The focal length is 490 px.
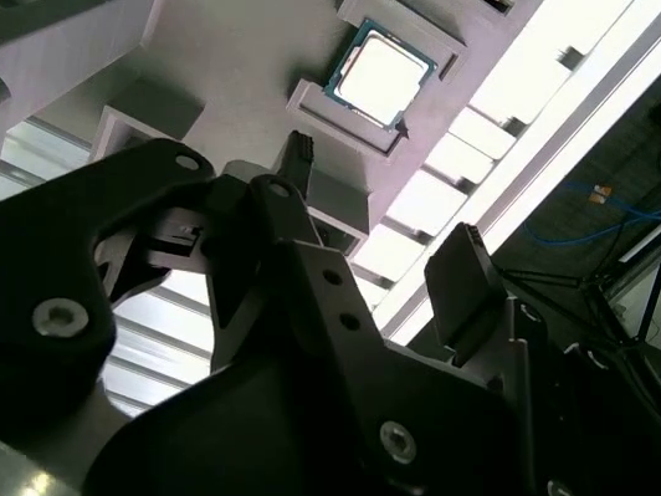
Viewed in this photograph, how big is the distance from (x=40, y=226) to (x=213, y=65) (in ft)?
0.560

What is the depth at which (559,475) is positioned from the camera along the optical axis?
7.1 cm

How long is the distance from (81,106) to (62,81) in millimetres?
96

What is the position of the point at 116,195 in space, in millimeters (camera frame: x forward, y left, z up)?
(90, 39, 10)

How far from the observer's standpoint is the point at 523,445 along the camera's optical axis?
0.075 metres

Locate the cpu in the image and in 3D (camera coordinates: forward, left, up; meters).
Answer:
(377,71), at (0.211, -0.020, 0.077)

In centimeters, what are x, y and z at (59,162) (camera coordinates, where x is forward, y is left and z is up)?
(26.7, 14.7, 4.7)

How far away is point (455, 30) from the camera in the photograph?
0.212 meters

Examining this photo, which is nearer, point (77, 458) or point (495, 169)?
point (77, 458)

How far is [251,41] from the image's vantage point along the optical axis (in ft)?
0.718

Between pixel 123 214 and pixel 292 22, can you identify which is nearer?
pixel 123 214

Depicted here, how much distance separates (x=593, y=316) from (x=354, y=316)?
4.233 ft

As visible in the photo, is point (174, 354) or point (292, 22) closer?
point (292, 22)

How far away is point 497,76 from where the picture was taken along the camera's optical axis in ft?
0.756

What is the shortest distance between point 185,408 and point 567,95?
0.778 feet

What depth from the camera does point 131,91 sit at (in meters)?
0.220

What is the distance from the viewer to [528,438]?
0.076 metres

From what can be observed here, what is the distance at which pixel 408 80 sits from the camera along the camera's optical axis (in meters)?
0.213
